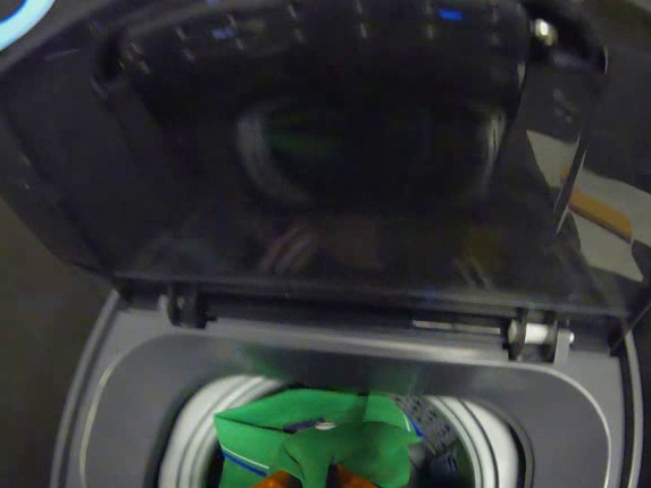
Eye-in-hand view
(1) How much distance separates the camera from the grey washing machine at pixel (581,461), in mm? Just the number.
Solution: 137
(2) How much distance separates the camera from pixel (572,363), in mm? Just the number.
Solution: 169
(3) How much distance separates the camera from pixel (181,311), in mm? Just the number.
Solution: 210
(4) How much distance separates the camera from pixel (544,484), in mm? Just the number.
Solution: 154
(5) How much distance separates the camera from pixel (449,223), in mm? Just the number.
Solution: 140
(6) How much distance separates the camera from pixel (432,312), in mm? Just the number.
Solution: 187
